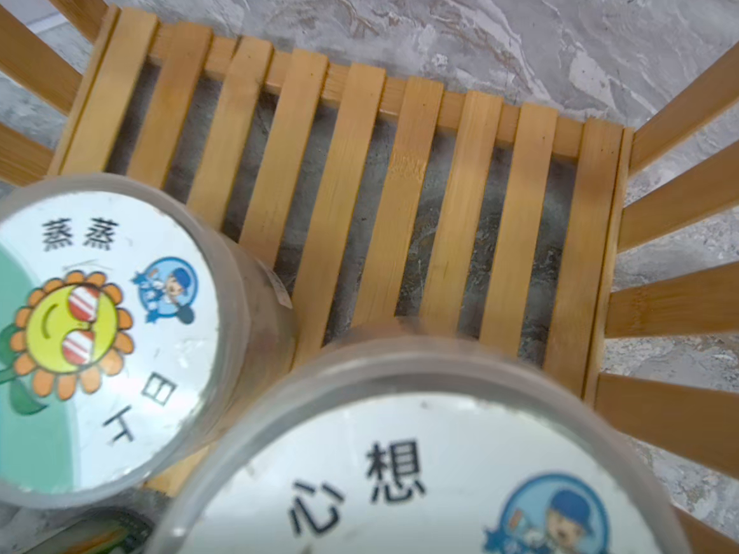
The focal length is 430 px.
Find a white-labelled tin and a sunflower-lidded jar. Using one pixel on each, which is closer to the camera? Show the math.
White-labelled tin: at (419, 503), depth ≈ 5.9 cm
Sunflower-lidded jar: at (105, 328), depth ≈ 11.4 cm
Compare the depths: 5.9 < 11.4
Answer: white-labelled tin
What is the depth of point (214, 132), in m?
0.213
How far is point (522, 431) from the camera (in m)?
0.060
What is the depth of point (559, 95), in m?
0.246
